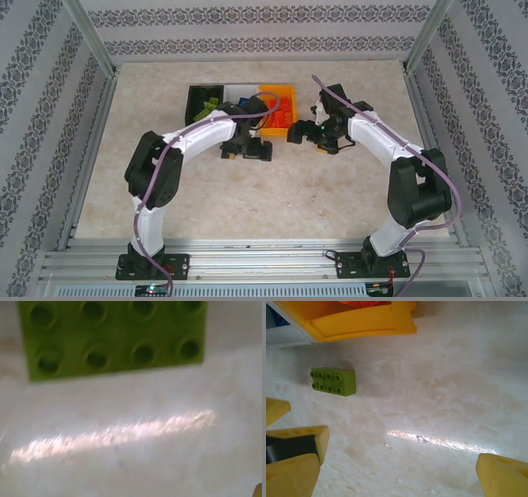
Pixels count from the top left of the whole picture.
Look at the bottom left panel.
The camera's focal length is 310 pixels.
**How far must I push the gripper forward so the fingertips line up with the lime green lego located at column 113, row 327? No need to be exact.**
Estimated 3 cm.

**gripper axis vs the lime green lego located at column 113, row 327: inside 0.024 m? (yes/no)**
no

